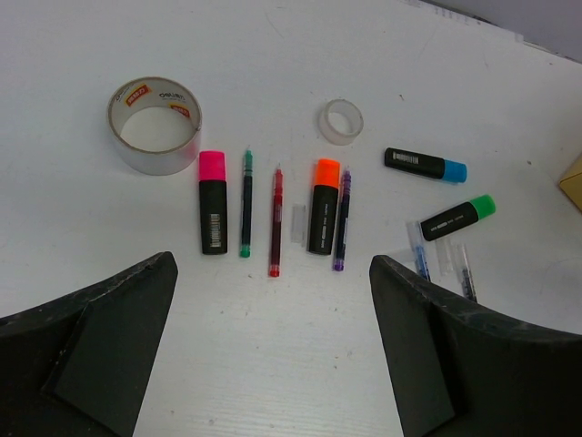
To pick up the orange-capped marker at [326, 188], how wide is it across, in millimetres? 26 mm
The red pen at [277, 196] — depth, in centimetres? 37.5 cm
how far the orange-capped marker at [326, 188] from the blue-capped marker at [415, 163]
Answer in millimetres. 124 mm
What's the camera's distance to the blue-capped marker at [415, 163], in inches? 16.7 in
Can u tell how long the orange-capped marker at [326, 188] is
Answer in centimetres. 10.4 cm
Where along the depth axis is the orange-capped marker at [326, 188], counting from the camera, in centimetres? 38.2 cm
